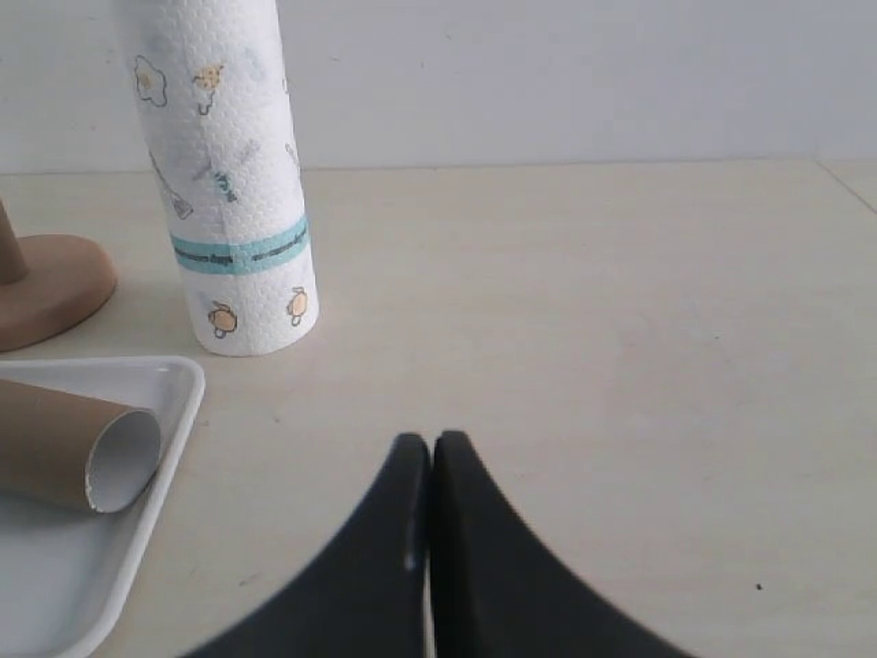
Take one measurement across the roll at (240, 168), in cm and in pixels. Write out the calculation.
Physical span ~ 7.7 cm
Edges: (156, 182), (297, 160)
Span in pixels = sqrt((297 - 156)**2 + (182 - 160)**2) = 143 px
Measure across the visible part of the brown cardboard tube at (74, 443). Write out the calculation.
Physical span ~ 4.9 cm
Edges: (61, 504), (84, 398)
Span in pixels = sqrt((84 - 61)**2 + (504 - 398)**2) = 108 px
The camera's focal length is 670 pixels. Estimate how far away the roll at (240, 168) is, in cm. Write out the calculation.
Distance from the camera = focal length * physical span / span in pixels = 670 * 7.7 / 143 = 36.1 cm
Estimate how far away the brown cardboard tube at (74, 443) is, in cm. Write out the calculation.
Distance from the camera = focal length * physical span / span in pixels = 670 * 4.9 / 108 = 30.4 cm
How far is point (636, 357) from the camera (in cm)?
42.1
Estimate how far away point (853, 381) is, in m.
0.40
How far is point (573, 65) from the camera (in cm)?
60.5
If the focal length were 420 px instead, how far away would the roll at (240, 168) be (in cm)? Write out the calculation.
Distance from the camera = focal length * physical span / span in pixels = 420 * 7.7 / 143 = 22.6 cm
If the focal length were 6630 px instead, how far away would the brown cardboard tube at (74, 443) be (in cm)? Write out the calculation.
Distance from the camera = focal length * physical span / span in pixels = 6630 * 4.9 / 108 = 300.8 cm
